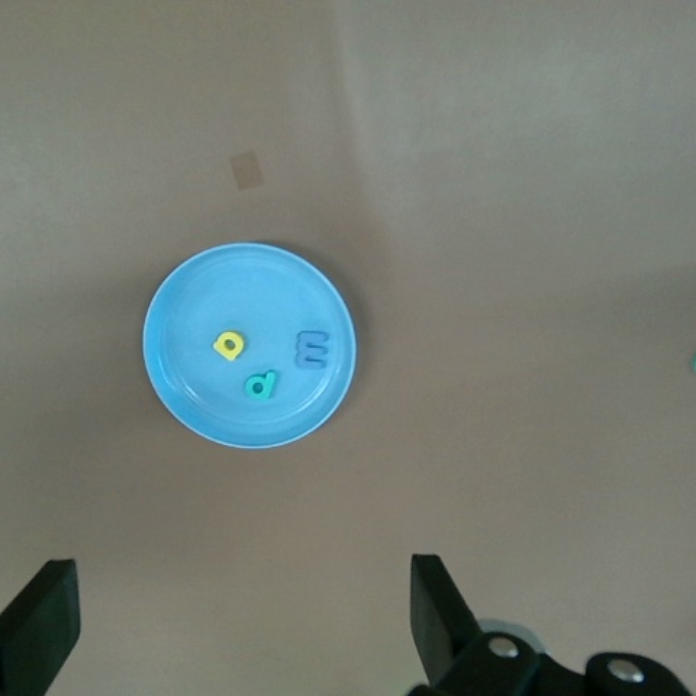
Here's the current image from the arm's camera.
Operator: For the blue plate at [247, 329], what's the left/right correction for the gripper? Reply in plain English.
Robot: Taken left-right from the claw, the blue plate is located 0.024 metres to the left.
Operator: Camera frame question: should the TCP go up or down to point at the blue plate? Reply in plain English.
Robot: From the wrist cam's viewpoint, getting the tool on the blue plate means going up.
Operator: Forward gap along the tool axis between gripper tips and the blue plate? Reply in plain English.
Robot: Along the gripper's pointing direction, the blue plate lies ahead of the fingertips by 0.377 metres.
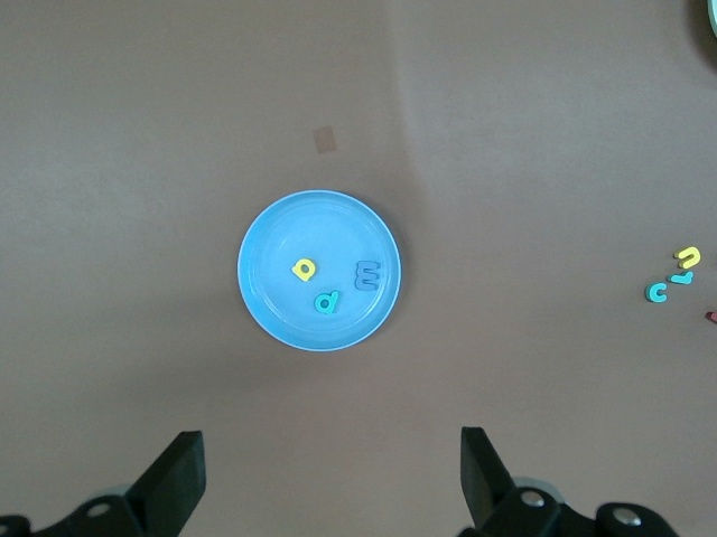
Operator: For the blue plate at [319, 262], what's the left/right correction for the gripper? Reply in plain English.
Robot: Taken left-right from the claw, the blue plate at [319, 262] is located 0.043 metres to the left.
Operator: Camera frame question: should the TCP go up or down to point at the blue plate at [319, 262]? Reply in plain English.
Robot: From the wrist cam's viewpoint, getting the tool on the blue plate at [319, 262] means going up.
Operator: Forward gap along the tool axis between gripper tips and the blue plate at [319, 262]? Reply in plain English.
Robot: Along the gripper's pointing direction, the blue plate at [319, 262] lies ahead of the fingertips by 0.384 metres.
